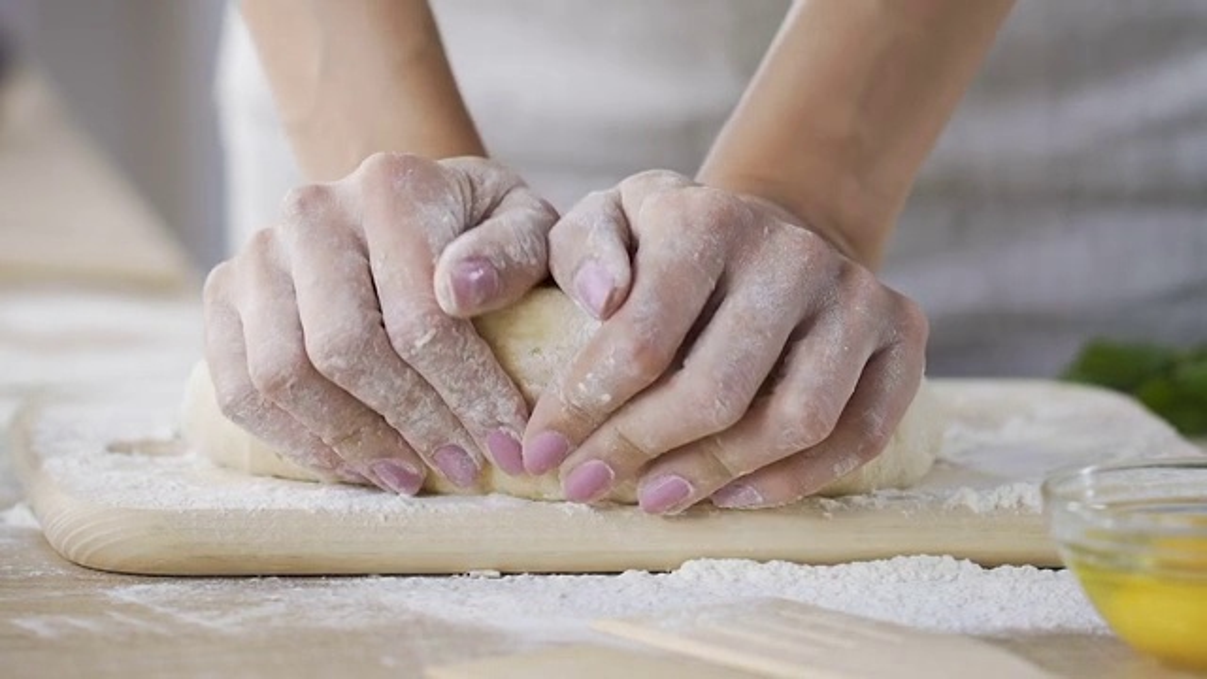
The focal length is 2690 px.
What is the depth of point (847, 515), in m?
0.77
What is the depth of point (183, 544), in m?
0.75
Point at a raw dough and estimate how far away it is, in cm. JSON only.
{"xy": [534, 368], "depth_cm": 78.9}
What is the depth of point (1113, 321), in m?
1.17
